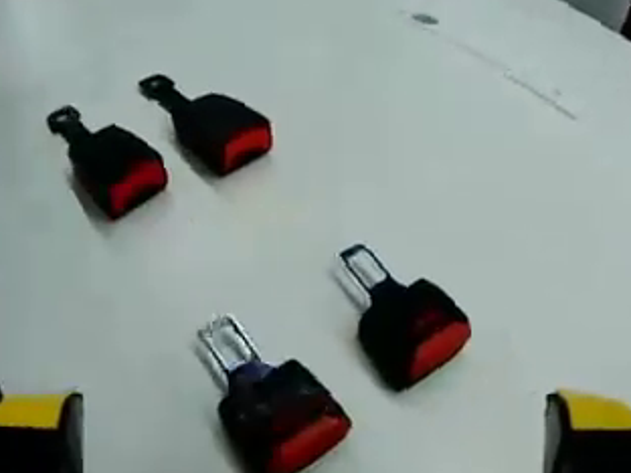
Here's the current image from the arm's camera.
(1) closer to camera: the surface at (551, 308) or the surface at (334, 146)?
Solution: The surface at (551, 308).
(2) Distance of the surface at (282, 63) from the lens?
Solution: 41.1 centimeters.
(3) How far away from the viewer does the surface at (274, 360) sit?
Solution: 21.9 centimeters.
